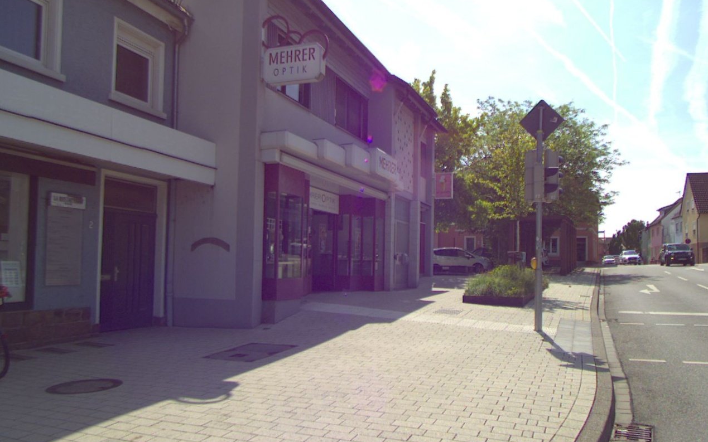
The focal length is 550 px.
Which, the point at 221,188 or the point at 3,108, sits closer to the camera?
the point at 3,108

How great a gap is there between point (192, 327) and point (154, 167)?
3.25 m

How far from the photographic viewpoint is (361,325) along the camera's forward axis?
9.94 metres

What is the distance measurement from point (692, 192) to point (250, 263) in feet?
232

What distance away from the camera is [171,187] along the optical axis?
36.2 feet

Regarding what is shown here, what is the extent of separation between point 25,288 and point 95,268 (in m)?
1.26

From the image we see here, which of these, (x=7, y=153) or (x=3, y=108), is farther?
(x=7, y=153)

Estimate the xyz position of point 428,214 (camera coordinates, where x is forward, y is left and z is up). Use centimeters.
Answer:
(1853, -247, 21)

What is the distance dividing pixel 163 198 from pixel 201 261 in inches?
57.4

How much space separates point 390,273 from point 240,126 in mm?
7056

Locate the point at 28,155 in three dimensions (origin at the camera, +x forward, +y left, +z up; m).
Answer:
(8.09, 4.76, 0.92)

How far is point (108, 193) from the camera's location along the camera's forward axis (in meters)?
10.1

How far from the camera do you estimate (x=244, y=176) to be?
10.4m

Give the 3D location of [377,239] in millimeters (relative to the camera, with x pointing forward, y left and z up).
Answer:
(16259, -684, -539)

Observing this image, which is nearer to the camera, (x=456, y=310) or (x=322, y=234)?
(x=456, y=310)

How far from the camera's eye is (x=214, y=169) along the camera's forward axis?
34.9 feet

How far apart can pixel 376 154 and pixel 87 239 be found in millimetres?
6404

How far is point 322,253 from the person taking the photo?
15.2 metres

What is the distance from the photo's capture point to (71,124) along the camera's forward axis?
779 cm

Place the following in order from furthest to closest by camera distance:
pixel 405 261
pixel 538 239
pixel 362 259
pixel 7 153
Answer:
pixel 538 239
pixel 405 261
pixel 362 259
pixel 7 153

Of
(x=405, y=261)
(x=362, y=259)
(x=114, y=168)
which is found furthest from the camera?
(x=405, y=261)

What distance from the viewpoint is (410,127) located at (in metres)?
17.2

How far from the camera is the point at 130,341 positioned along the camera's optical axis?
353 inches
